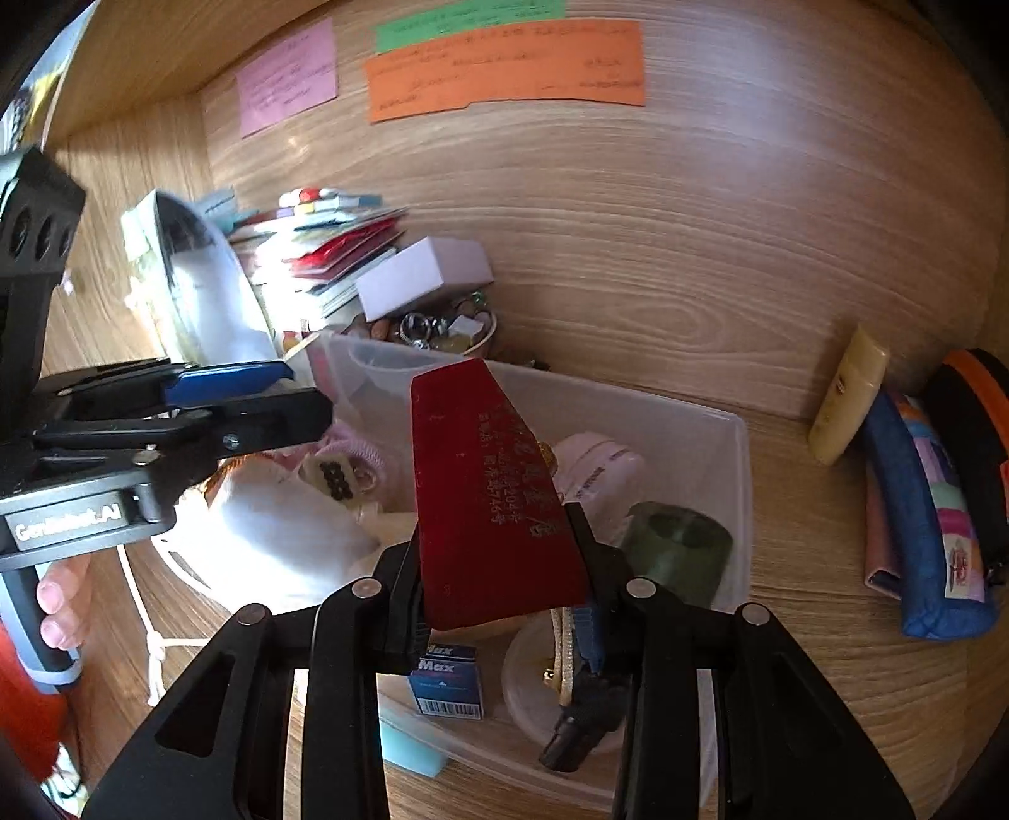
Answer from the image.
Prompt: More than 2 inches wide: is that true of the dark red velvet box?
a. No
b. Yes
Response: a. No

Prompt: Which has the lower depth value, the green cup or the dark red velvet box?
a. the dark red velvet box
b. the green cup
Response: a. the dark red velvet box

